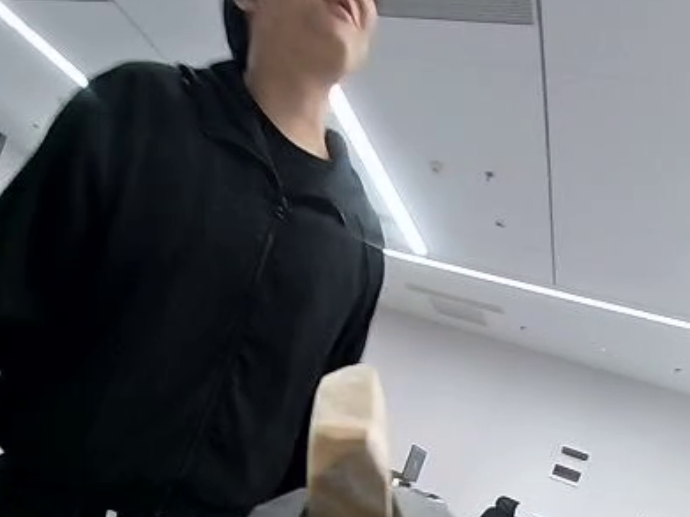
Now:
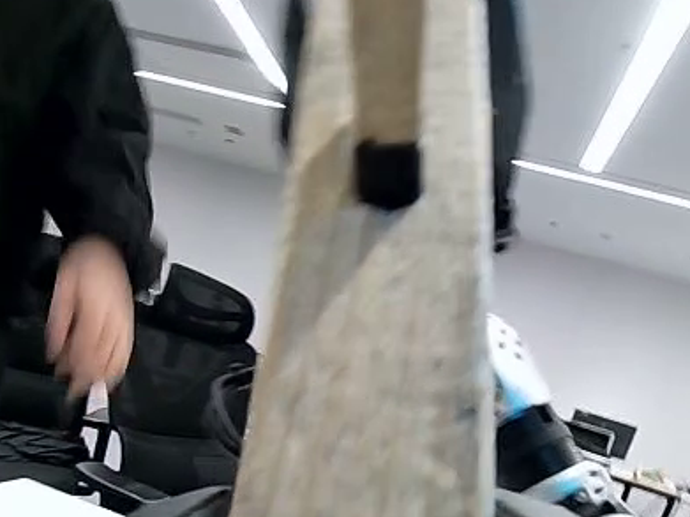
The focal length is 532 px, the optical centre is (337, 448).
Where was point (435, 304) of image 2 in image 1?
moved
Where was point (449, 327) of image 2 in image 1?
moved
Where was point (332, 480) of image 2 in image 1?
moved
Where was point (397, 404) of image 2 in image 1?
moved
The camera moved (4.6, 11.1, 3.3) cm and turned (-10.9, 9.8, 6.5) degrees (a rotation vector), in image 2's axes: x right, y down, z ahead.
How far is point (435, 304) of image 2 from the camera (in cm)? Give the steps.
Same point in image 1: it moved, so can't triangulate
Estimated depth ≈ 9.1 cm
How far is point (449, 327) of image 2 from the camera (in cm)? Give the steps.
Same point in image 1: it moved, so can't triangulate
Estimated depth ≈ 9.0 cm
